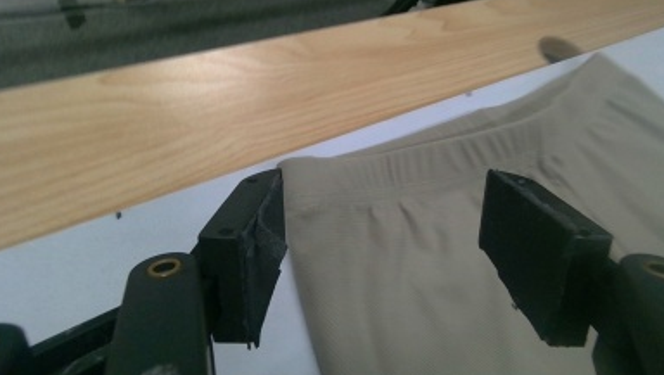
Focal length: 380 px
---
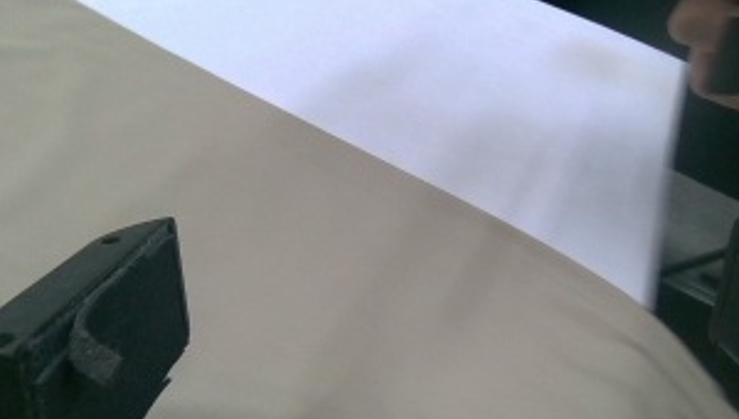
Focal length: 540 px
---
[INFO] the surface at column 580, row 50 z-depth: 0.420 m
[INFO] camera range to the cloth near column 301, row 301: 0.205 m
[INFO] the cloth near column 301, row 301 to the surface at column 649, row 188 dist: 0.223 m
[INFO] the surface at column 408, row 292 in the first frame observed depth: 0.158 m
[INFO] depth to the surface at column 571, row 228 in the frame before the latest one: 0.069 m
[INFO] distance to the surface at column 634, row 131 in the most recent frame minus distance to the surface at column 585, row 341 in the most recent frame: 0.131 m
